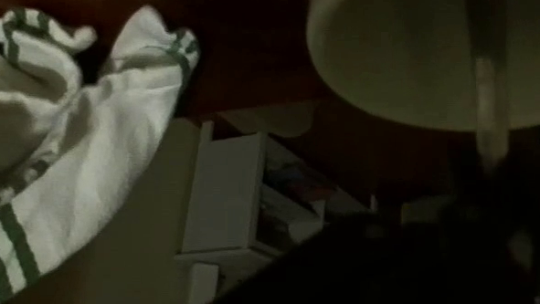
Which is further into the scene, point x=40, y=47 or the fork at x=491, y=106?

Point x=40, y=47, by depth.

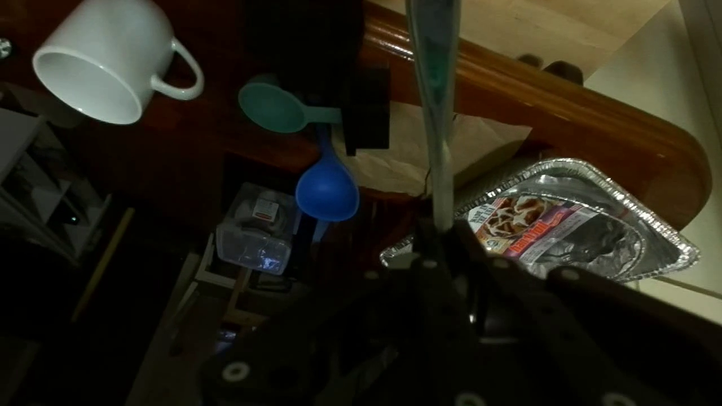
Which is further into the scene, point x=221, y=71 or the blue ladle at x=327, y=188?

The blue ladle at x=327, y=188, by depth.

